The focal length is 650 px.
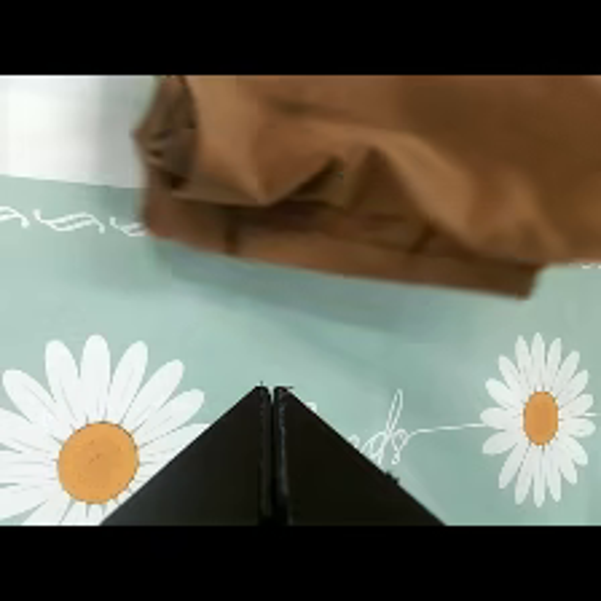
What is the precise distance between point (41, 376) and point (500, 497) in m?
0.31

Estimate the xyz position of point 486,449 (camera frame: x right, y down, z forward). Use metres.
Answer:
(0.138, 0.092, 0.429)

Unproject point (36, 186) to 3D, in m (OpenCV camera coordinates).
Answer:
(-0.112, -0.057, 0.295)

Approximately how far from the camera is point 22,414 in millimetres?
286

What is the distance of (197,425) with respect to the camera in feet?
1.07

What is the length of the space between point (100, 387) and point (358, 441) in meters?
0.15

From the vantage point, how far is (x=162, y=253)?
323mm

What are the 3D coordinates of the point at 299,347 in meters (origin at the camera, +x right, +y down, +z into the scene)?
(0.011, 0.020, 0.361)

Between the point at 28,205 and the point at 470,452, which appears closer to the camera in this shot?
the point at 28,205

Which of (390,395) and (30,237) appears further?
(390,395)

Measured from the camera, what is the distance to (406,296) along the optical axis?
401 millimetres

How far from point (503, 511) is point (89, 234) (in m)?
0.32

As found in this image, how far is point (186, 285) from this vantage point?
1.079ft

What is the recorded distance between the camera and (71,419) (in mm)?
296

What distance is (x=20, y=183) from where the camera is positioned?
292mm

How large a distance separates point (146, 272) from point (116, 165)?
0.05 m

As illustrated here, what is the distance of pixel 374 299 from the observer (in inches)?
15.30

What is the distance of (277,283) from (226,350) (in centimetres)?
4.8

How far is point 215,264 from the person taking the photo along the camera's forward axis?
33.8cm

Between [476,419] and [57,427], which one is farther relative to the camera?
[476,419]

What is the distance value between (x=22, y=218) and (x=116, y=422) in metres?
0.10
